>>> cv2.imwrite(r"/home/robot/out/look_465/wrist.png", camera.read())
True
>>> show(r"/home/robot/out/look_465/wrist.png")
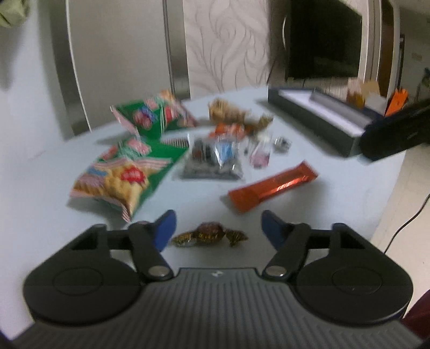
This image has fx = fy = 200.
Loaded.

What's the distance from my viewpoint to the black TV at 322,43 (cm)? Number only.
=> 79.1
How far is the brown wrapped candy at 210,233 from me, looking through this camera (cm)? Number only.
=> 17.7
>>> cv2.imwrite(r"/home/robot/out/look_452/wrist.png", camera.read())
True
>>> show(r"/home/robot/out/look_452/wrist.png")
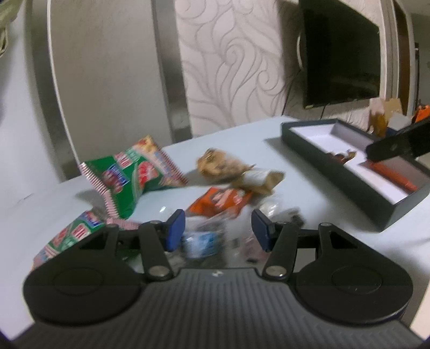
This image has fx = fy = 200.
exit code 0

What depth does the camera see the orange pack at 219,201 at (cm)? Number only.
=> 23.5
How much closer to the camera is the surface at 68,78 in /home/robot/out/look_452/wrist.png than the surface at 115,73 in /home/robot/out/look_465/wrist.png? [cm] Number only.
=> 11.3
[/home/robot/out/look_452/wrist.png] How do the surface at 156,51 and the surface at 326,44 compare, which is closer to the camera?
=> surface at 156,51
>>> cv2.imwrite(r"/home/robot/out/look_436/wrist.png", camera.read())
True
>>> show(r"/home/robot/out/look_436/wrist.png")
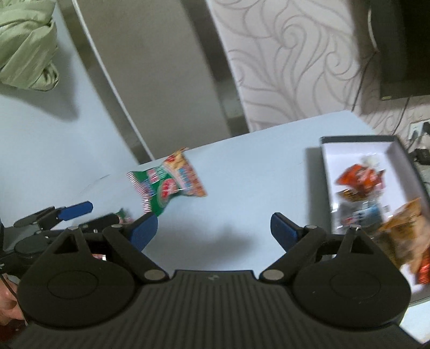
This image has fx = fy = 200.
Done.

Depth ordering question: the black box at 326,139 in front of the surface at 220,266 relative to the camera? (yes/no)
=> no
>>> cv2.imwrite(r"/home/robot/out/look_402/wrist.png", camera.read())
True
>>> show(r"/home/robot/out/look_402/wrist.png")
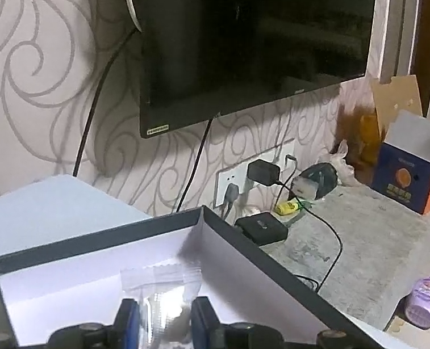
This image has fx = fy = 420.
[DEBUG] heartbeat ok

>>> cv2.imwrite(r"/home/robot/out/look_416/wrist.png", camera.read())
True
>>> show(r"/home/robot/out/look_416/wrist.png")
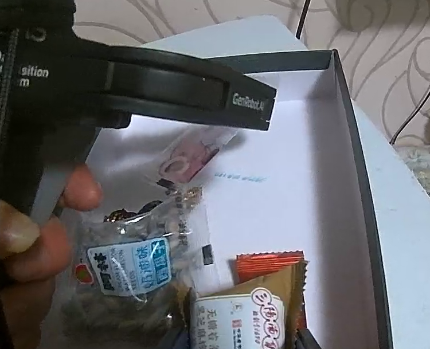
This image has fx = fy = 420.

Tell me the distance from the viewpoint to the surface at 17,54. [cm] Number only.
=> 10.4
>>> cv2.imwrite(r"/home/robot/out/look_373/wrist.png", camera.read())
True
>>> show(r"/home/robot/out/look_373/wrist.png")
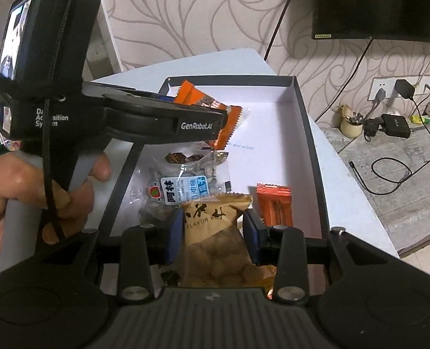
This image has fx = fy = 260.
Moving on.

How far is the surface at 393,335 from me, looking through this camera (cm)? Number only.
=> 3.8
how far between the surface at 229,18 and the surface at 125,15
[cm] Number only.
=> 23.7
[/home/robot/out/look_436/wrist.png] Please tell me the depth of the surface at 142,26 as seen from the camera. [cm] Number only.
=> 39.8
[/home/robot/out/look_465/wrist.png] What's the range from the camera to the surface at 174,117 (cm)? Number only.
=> 33.4
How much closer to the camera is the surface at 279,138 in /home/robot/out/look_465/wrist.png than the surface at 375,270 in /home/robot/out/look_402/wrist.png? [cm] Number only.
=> 64.5
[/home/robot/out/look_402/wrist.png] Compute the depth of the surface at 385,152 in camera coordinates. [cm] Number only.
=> 129.2
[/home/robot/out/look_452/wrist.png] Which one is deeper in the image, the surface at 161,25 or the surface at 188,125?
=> surface at 188,125
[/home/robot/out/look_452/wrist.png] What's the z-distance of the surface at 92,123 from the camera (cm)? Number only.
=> 42.8
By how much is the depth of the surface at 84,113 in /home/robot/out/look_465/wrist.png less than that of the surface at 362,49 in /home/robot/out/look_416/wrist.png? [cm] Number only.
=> 19.2
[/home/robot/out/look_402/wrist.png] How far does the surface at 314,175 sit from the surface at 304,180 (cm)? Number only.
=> 3.6
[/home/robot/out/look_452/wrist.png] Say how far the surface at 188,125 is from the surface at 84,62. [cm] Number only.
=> 33.7
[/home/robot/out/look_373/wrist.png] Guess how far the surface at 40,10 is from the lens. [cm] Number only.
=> 9.1
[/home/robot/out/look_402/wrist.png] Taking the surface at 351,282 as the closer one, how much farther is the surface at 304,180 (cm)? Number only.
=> 34.0
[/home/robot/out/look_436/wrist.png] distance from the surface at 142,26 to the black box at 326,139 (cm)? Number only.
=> 50.9
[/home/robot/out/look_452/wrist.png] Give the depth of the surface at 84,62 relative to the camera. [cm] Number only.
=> 35.6
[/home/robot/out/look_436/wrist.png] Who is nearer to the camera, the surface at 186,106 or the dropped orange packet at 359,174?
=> dropped orange packet at 359,174
